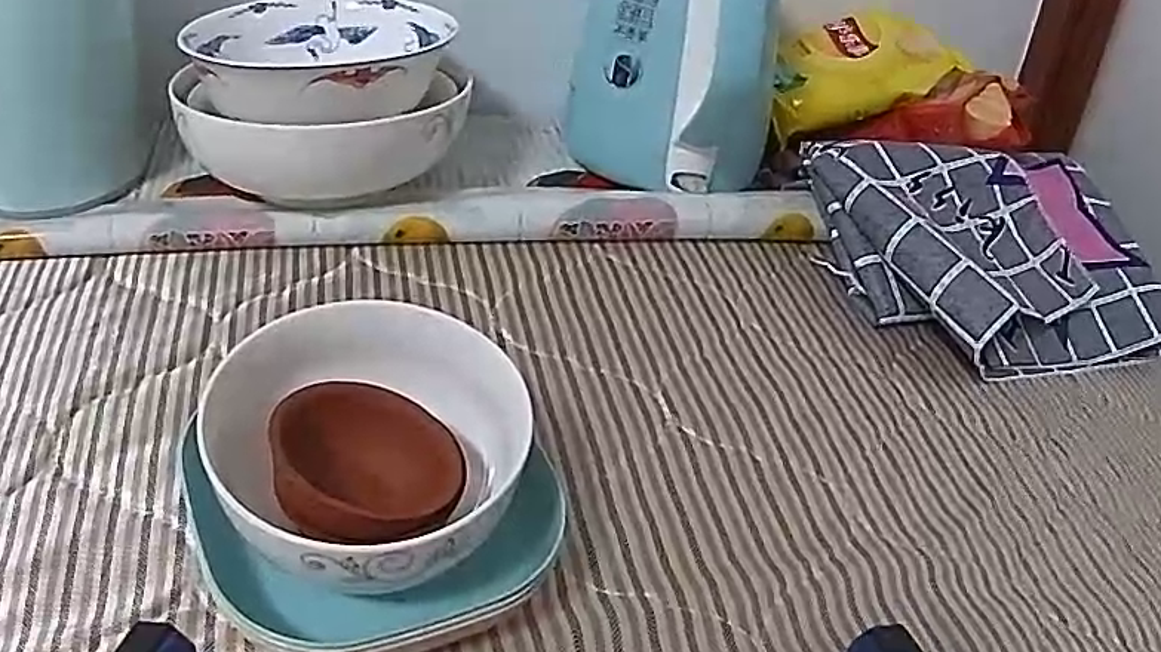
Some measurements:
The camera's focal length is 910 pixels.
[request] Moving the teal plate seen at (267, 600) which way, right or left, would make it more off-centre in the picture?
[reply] left
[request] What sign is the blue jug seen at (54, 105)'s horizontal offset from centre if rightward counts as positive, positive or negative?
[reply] negative
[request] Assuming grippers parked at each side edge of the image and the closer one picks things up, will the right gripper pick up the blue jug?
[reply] no
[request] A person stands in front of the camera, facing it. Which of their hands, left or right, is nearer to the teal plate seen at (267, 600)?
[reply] right
